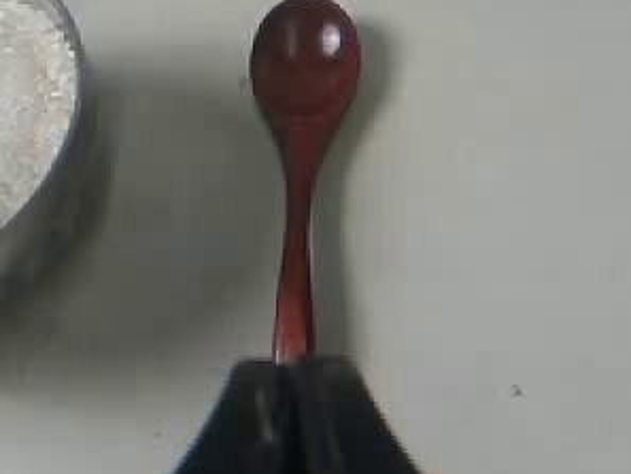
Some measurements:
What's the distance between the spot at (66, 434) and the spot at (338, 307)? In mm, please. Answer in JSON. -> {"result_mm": 91}
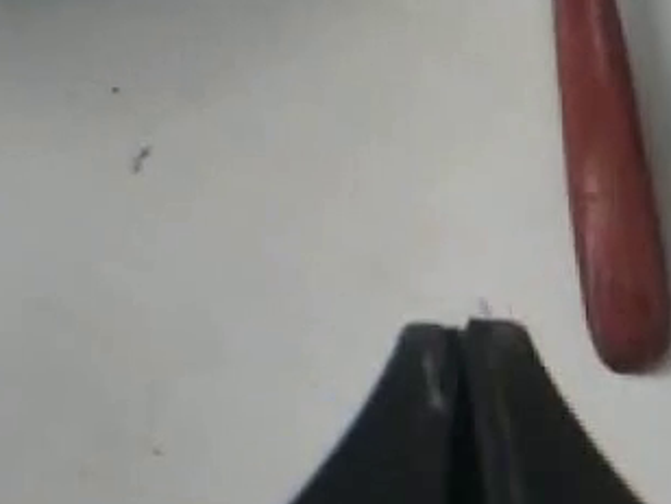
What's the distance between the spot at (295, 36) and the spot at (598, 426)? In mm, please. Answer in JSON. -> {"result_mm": 85}
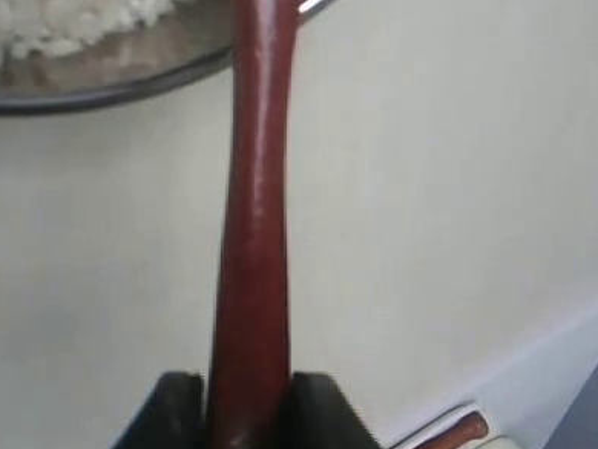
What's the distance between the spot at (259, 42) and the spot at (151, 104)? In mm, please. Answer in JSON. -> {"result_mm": 116}
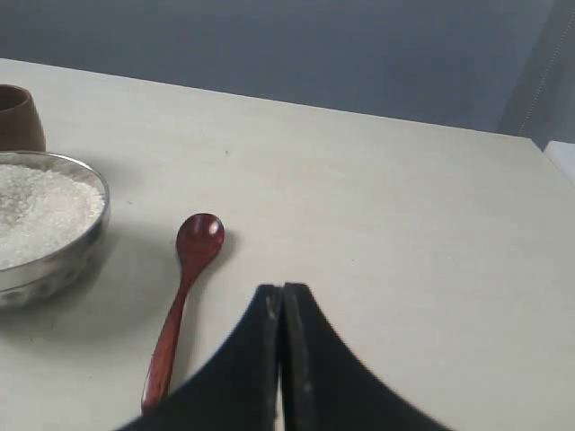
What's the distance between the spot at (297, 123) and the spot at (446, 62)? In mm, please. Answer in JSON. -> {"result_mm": 445}
